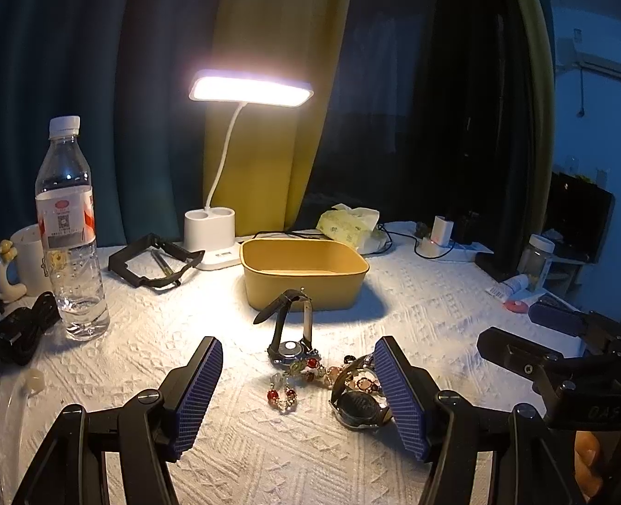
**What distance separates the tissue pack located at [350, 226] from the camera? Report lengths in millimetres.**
536 mm

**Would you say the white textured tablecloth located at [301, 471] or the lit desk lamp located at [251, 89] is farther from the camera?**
The lit desk lamp

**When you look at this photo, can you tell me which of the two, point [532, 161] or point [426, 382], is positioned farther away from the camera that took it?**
Point [532, 161]

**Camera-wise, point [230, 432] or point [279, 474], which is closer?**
Point [279, 474]

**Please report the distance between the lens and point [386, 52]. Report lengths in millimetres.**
764 mm

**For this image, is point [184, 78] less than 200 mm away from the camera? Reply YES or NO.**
NO

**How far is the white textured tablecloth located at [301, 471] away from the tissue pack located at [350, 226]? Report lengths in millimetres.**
437 mm

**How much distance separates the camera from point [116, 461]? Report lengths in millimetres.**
123 mm

